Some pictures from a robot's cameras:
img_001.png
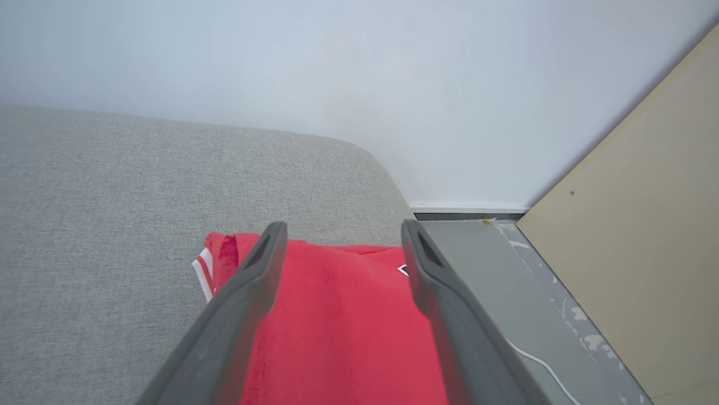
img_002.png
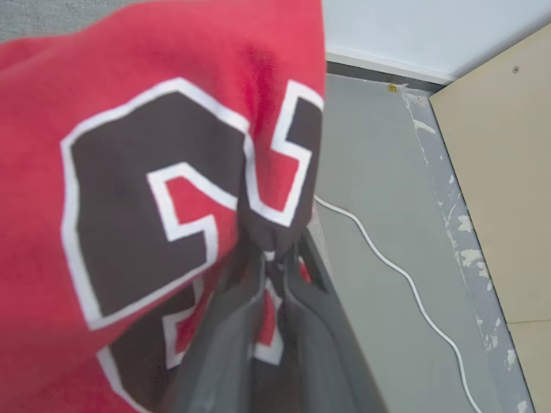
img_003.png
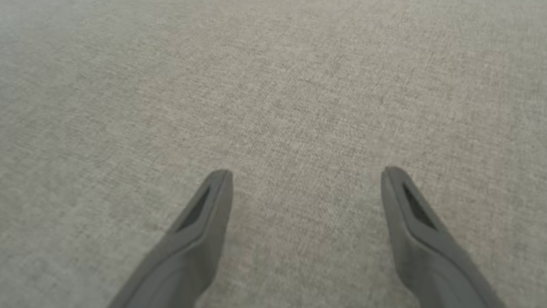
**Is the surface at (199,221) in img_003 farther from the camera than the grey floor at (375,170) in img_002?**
no

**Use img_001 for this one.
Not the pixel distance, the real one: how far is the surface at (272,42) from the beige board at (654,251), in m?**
0.954 meters

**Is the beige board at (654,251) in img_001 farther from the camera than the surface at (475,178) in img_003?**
yes

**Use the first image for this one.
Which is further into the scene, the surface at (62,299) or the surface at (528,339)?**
the surface at (528,339)

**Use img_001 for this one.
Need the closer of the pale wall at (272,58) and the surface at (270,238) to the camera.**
the surface at (270,238)

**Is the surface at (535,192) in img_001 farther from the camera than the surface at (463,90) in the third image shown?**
yes

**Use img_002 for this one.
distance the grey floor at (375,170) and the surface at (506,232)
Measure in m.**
0.350 meters

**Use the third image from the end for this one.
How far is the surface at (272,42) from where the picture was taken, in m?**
0.426 meters

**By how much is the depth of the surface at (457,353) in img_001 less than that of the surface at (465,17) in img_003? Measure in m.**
0.118 meters

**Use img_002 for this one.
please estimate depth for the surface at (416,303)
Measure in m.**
0.719 meters

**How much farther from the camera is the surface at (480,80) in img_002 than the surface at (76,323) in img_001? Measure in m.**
0.723 meters

